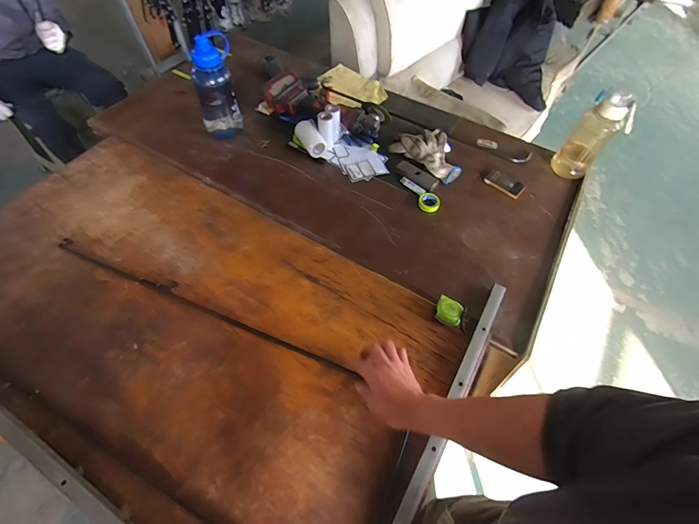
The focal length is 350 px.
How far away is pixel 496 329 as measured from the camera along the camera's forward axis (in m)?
0.756

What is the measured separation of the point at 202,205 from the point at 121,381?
45.9 cm

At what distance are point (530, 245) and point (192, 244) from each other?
84.3 centimetres

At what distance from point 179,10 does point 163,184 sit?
136.7 cm

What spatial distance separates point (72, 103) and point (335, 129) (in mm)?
1452

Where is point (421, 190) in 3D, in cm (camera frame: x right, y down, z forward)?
(20.0, -20.0, 97.0)

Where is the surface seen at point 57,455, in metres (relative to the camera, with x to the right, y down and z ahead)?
(-0.496, 0.329, 0.592)

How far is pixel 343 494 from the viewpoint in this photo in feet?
1.936

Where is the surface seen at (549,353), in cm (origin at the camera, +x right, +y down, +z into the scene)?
(89.2, 41.0, 155.6)

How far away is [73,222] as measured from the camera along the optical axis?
0.876m

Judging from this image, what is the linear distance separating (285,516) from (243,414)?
182 millimetres

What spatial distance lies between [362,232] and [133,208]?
23.57 inches

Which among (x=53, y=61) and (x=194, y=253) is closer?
(x=194, y=253)

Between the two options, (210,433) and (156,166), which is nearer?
(210,433)

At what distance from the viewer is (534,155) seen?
3.433 ft

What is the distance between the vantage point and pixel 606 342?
1.530 meters

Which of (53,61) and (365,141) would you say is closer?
(365,141)

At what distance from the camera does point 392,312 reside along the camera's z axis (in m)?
0.766

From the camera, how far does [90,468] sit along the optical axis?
23.02 inches

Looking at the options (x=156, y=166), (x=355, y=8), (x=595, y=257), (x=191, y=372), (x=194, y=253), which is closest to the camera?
(x=191, y=372)

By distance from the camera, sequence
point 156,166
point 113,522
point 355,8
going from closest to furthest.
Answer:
point 113,522
point 156,166
point 355,8

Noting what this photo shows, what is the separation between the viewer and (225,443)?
0.617 m

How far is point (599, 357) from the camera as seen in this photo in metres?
1.498
